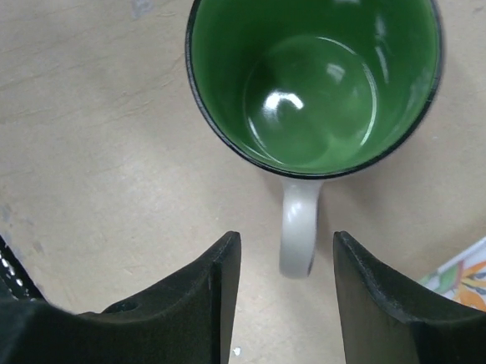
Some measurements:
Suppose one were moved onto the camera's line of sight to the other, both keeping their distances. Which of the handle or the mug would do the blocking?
The handle
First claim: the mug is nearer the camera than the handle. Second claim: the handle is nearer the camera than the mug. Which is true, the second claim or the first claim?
The second claim
